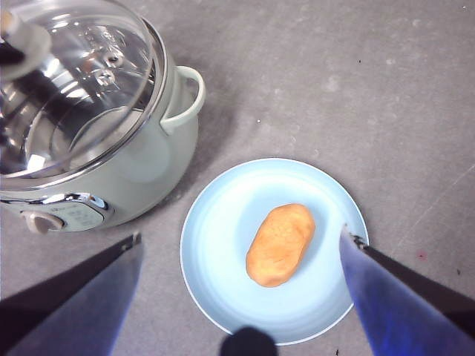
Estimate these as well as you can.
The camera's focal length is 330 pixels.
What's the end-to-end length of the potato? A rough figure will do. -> Around 9 centimeters long.
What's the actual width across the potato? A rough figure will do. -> 5 centimeters
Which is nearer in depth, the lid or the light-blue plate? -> It looks like the light-blue plate is nearer.
